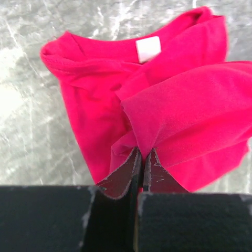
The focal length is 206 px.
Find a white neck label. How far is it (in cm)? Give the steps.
Pixel: (148, 49)
Opposite edges: (137, 52), (160, 46)
Apparent span = √((160 - 137)² + (52 - 46)²) = 24 px
True span ≈ 2.7 cm
Depth = focal length × true span / apparent span = 206 × 2.7 / 24 = 23.2 cm
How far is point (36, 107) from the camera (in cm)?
20.0
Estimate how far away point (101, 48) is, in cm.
22.0
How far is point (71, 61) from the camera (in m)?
0.190
